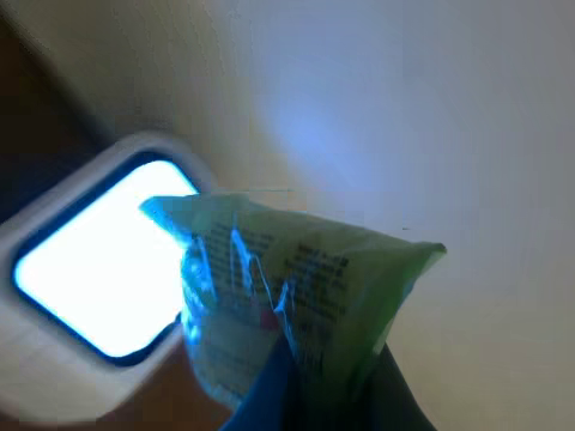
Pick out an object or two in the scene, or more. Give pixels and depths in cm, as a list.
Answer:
- scanner (98, 275): 17.3 cm
- green packet (290, 298): 8.3 cm

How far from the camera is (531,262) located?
19.8cm

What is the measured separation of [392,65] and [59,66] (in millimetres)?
201

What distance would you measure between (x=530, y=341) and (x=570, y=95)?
6.33 inches

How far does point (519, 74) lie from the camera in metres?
0.15

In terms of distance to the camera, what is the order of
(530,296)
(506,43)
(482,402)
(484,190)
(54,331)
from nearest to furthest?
(506,43) < (54,331) < (484,190) < (530,296) < (482,402)

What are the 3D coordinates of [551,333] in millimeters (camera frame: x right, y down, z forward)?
(159, 71, 220)

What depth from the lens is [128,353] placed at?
0.591ft

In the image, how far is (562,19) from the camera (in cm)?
12.9

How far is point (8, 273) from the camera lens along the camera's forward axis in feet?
0.50

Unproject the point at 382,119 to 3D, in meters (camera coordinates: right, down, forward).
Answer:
(0.046, -0.046, 0.184)

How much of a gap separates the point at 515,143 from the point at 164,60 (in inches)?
7.17

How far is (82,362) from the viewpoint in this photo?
170mm

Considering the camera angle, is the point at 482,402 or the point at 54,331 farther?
the point at 482,402

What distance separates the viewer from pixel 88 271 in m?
0.17

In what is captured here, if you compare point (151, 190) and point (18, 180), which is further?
point (18, 180)

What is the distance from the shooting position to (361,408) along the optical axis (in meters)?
0.06

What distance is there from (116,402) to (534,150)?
0.713 feet
